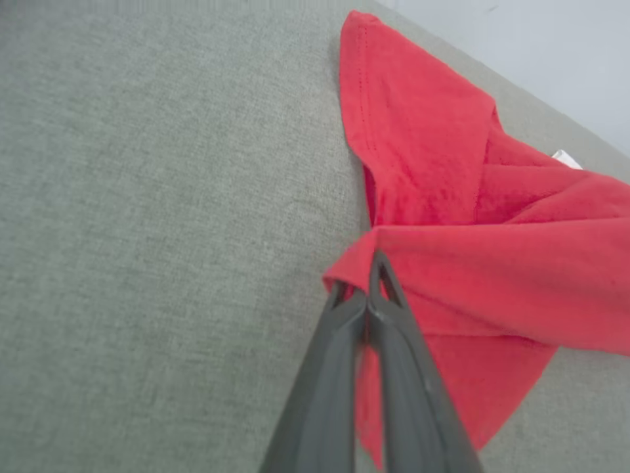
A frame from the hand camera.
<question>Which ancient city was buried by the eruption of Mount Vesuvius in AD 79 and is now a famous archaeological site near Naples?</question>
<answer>Pompeii was buried by the eruption of Mount Vesuvius in AD 79.</answer>
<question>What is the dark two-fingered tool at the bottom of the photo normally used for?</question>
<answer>gripping and picking things up</answer>
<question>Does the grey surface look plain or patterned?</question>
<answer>plain, with a fine texture</answer>
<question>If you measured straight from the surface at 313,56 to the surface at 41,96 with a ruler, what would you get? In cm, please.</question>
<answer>14.2</answer>
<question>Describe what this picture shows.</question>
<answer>A dark gripper is holding an edge of a red piece of fabric that lies partly folded on a plain grey surface.</answer>
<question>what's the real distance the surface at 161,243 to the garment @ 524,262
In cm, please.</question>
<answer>16.3</answer>
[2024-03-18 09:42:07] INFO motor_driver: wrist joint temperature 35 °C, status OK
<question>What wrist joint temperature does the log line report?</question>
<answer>The log line reports a wrist joint temperature of 35 °C.</answer>
